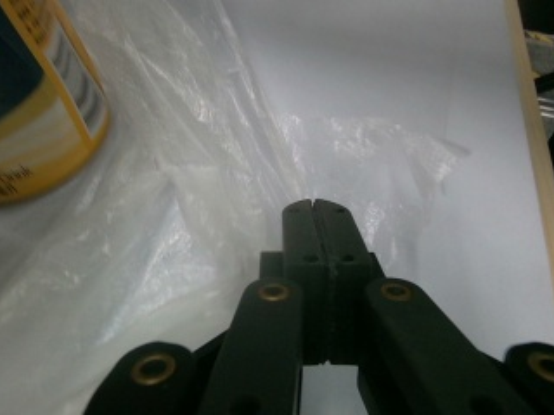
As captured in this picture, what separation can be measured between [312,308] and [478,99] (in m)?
0.137

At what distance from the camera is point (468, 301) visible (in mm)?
116

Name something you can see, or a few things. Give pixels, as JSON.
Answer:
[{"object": "film", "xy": [196, 199]}]

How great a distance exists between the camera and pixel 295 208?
10.1cm

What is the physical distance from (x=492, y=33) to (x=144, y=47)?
172 mm

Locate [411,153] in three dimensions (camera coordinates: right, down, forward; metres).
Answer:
(0.052, -0.021, 0.144)

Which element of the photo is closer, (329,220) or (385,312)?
(385,312)

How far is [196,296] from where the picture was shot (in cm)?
10.9

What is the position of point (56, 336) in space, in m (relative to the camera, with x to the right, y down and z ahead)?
(-0.059, 0.034, 0.099)

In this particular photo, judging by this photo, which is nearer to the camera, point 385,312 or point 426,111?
point 385,312

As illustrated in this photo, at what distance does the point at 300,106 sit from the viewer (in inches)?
5.97

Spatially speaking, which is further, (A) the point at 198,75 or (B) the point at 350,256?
(A) the point at 198,75

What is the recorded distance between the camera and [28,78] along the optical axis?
0.091 m

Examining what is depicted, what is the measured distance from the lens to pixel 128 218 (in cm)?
11.9

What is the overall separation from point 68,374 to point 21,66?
0.077 m

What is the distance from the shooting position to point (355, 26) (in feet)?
0.599

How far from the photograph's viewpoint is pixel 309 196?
0.116m

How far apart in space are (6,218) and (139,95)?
64 millimetres
